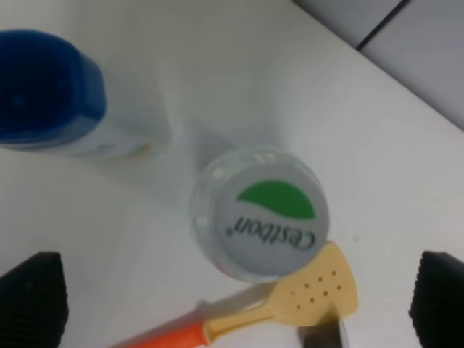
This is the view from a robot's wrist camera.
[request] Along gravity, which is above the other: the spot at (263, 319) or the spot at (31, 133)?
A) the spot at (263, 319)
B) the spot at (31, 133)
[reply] B)
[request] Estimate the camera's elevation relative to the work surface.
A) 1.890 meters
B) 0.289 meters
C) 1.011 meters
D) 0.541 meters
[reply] B)
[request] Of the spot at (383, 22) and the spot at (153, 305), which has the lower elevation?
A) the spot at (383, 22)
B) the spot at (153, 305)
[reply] B)
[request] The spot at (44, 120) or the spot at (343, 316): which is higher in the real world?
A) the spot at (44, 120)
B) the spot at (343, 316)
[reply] A)
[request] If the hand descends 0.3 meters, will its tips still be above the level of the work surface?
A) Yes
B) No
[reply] B)
